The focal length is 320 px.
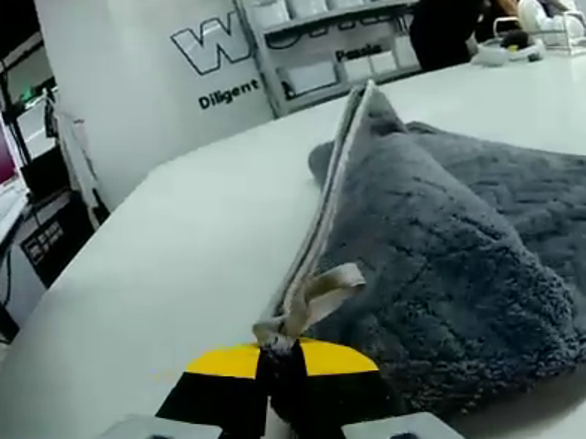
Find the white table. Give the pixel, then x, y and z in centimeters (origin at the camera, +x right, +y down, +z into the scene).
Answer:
(168, 278), at (-11.9, 5.8, 28.4)

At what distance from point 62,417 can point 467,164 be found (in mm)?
381

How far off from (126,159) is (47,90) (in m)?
0.945

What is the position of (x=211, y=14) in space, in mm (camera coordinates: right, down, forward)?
(-685, -1760, 2241)

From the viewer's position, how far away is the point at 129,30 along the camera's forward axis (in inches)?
80.09

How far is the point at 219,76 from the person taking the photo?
245.8 cm

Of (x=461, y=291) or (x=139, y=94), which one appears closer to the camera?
(x=461, y=291)

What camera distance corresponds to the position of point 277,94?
6.953ft

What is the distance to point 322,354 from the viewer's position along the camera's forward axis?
0.093 m

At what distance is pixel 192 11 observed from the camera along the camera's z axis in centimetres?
218.6

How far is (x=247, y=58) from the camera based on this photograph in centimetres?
245.6

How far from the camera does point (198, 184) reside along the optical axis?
22.77 inches

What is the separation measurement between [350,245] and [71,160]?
247.0 centimetres

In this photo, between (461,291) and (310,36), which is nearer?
(461,291)

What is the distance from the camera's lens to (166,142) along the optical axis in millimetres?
2452

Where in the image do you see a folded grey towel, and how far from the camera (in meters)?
(482,248), 0.127 meters

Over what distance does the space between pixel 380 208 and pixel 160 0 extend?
9.527 feet

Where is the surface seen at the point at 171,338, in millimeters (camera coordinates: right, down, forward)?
(-85, 85, 201)

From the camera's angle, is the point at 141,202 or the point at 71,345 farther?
the point at 141,202
